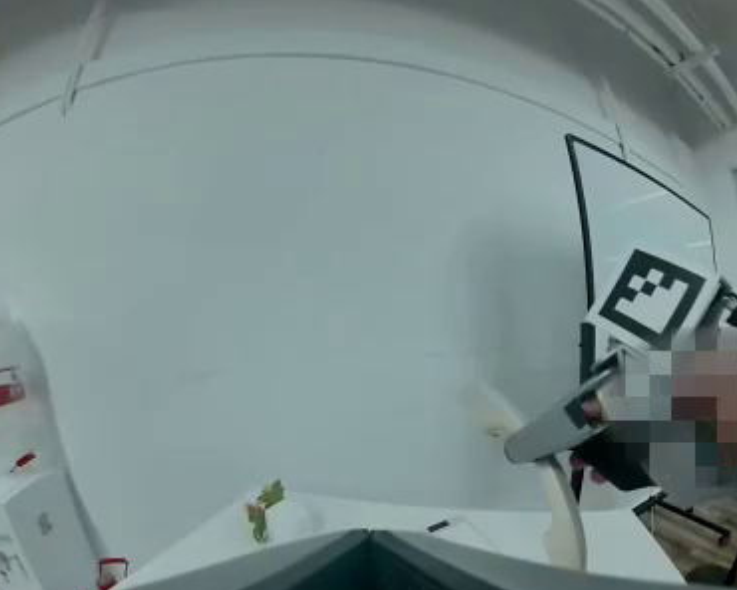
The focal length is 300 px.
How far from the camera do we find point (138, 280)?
0.75m

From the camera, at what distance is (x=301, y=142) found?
0.92 metres

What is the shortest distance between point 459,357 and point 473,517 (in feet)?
1.74

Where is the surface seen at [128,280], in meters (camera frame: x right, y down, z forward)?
(-0.676, -0.080, 0.740)

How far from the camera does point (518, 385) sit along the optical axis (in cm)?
97.2

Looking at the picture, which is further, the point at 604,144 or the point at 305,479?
the point at 604,144

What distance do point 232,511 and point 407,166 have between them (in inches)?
43.28

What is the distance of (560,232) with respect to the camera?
3.671 ft

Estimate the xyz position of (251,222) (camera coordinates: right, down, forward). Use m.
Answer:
(-0.327, -0.217, 0.848)

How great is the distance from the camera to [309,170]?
91.3 cm

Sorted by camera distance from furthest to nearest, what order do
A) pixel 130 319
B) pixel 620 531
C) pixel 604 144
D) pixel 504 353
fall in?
1. pixel 604 144
2. pixel 504 353
3. pixel 130 319
4. pixel 620 531

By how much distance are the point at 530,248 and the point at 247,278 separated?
967 millimetres

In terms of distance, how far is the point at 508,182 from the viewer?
108.8 cm

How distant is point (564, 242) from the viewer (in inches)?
43.99

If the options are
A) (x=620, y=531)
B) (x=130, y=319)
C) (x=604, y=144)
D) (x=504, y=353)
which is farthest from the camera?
(x=604, y=144)

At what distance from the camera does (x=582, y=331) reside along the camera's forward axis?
72.8cm

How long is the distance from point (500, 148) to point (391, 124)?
0.43 metres

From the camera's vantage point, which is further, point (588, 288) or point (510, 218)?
point (510, 218)

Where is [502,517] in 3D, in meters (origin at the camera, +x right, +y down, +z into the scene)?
(0.273, 0.417, 0.449)

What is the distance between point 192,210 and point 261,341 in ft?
1.43

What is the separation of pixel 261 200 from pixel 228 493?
869 millimetres

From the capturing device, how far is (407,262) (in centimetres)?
93.9
